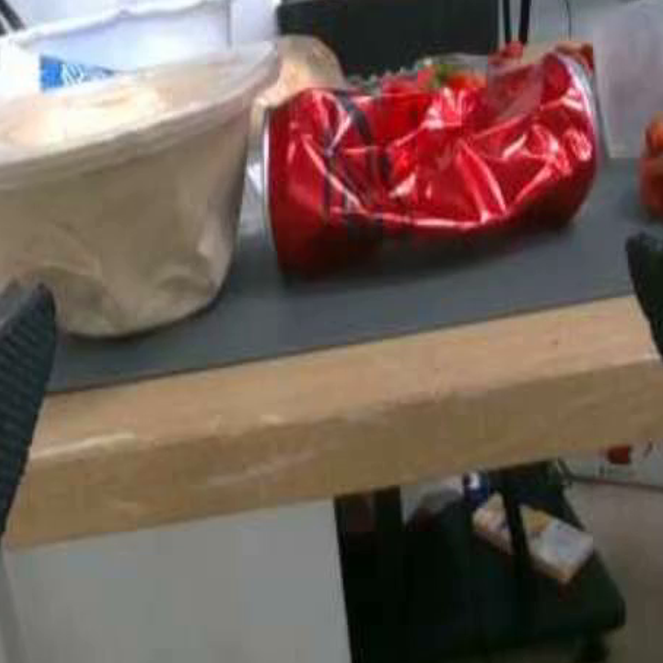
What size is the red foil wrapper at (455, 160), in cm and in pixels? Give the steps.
Real span ≈ 12.9 cm
Endpoints: (267, 188), (597, 140)
Span in pixels = √((597 − 267)² + (188 − 140)²) = 333 px
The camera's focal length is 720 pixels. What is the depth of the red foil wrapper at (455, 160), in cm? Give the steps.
Distance = focal length × real span ÷ span in pixels = 720 × 12.9 ÷ 333 = 27.9 cm
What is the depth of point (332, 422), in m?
0.208
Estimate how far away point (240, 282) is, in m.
0.300
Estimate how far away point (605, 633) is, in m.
1.084
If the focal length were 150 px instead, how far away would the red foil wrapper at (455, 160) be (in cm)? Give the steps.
Distance = focal length × real span ÷ span in pixels = 150 × 12.9 ÷ 333 = 5.8 cm
